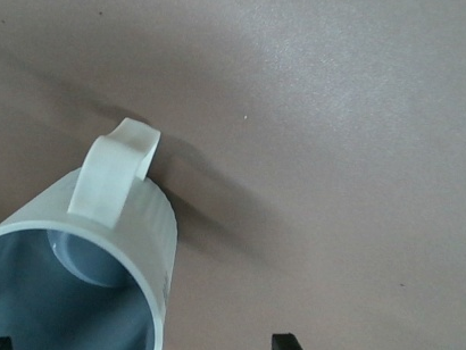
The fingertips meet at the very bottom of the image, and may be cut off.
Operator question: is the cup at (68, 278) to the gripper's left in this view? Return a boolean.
true
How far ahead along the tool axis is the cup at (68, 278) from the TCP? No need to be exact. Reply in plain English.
The cup at (68, 278) lies ahead of the gripper tips, along the gripper axis, by 8cm.
